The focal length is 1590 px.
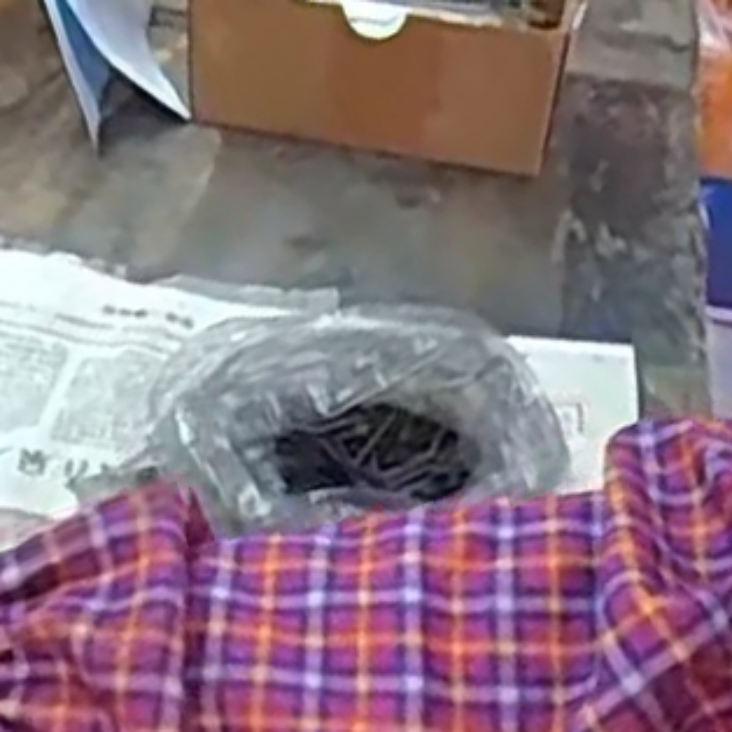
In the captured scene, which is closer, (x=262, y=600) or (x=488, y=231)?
(x=262, y=600)

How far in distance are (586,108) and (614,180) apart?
5.8 centimetres

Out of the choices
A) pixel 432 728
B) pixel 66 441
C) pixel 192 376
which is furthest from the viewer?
pixel 66 441

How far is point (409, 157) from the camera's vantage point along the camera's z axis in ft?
2.23

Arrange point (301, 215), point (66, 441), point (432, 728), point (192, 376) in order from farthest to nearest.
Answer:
point (301, 215)
point (66, 441)
point (192, 376)
point (432, 728)

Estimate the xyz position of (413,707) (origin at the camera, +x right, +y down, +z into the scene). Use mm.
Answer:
(10, 71, 333)

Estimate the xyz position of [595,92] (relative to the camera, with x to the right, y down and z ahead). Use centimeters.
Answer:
(10.6, -12.7, 73.2)

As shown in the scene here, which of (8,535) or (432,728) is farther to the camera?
(8,535)

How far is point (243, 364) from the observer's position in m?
0.48

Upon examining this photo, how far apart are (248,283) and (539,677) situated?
281 mm

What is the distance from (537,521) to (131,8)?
1.453 feet

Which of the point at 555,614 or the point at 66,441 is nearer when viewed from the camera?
the point at 555,614

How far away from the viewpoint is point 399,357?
1.617 ft

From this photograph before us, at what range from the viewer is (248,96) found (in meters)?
0.65

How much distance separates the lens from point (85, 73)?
660mm

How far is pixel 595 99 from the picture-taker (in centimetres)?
72.7

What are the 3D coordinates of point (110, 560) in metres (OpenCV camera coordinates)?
(-0.055, 0.042, 0.343)

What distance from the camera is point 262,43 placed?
633 mm

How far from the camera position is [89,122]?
0.67m

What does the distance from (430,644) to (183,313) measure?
250mm

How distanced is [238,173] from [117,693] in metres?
0.36

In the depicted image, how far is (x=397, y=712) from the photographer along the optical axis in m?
0.33

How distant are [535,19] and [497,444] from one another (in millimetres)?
315
